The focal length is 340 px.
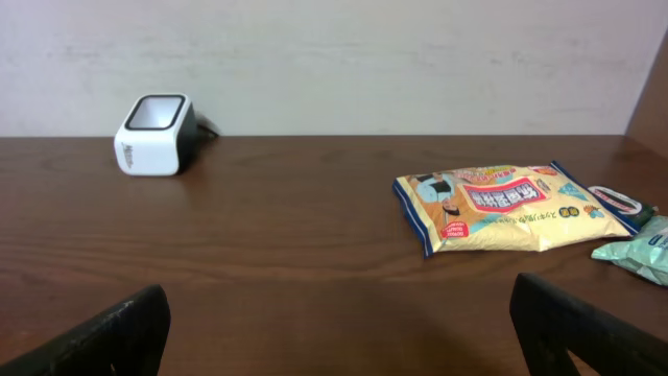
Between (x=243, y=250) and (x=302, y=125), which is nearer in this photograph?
(x=243, y=250)

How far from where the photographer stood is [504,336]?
268 mm

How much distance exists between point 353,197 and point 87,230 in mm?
316

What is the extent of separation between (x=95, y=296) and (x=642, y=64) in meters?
0.834

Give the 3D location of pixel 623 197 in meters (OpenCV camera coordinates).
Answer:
(0.341, 0.013, 0.391)

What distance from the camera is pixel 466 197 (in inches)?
14.80

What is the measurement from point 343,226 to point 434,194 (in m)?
0.109

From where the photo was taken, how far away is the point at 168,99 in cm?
51.0

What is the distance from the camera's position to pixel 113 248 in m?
0.359

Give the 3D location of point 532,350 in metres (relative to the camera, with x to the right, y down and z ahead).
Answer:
(0.052, 0.042, 0.086)

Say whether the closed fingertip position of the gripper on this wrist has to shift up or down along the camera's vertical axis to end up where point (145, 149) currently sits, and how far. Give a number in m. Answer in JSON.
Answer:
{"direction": "up", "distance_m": 0.085}

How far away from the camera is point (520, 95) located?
1.911 ft

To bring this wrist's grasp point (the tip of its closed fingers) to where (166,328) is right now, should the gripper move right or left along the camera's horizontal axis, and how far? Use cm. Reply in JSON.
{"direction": "left", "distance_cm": 4.7}

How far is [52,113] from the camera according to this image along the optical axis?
1.925 ft

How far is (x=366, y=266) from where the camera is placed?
13.19 inches

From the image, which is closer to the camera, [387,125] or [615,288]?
[615,288]

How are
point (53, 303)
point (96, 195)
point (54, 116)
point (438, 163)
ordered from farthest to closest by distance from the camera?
point (54, 116)
point (438, 163)
point (96, 195)
point (53, 303)

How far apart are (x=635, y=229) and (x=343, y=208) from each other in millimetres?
311

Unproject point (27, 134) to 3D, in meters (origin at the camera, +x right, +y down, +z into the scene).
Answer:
(-0.549, -0.095, 0.607)

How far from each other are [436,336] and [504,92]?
1.543 feet

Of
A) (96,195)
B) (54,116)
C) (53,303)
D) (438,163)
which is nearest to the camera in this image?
(53,303)

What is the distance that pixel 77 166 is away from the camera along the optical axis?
516mm

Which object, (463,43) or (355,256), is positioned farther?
(463,43)

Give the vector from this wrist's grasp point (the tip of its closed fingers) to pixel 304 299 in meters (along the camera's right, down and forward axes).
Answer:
(-0.023, 0.065, 0.206)

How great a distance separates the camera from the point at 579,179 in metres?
0.481

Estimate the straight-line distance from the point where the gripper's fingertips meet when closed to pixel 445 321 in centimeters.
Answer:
22.3

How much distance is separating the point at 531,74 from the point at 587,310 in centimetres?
60.8
